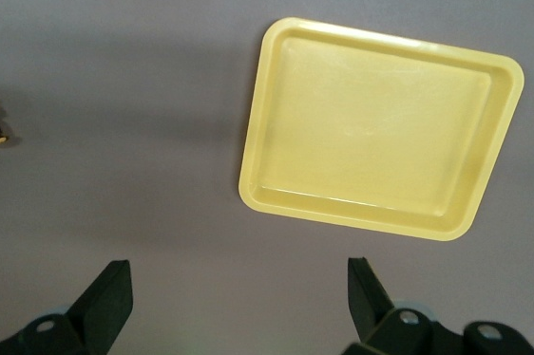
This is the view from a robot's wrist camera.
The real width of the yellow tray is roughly 33.0 centimeters.
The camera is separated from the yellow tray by 50.6 centimeters.
